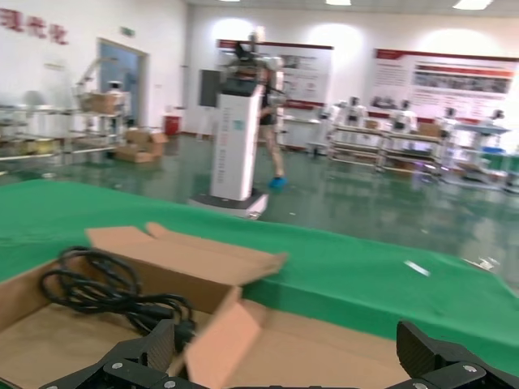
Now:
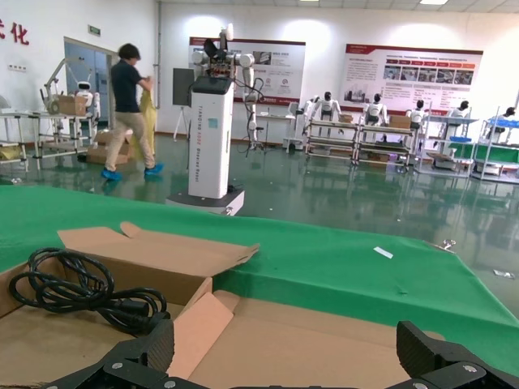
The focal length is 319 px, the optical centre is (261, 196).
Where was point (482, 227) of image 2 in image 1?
[512, 242]
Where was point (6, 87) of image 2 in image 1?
[43, 85]
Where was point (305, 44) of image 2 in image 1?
[333, 48]
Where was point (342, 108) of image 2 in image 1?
[368, 113]
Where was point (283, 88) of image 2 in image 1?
[309, 92]
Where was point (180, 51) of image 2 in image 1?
[208, 53]
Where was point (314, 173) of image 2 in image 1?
[337, 178]
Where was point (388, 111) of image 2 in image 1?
[417, 118]
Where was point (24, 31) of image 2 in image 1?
[61, 31]
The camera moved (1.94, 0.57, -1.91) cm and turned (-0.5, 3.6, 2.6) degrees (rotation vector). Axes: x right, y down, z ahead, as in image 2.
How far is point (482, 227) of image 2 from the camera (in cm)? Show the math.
Same point in image 1: (512, 242)
Lens distortion: small
Corrected for the turn = (512, 242) rotated by (0.5, -3.6, -2.6) degrees = (482, 227)
Shift in x = 482 - 482 = 0 px, too small to triangulate
Estimated depth ≈ 322.1 cm
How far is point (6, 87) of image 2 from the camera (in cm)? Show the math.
Same point in image 1: (43, 85)
Lens distortion: small
Corrected for the turn = (43, 85) rotated by (0.5, -3.6, -2.6) degrees = (6, 87)
Shift in x = 6 - 6 = 0 px, too small to triangulate
Estimated depth ≈ 443.4 cm
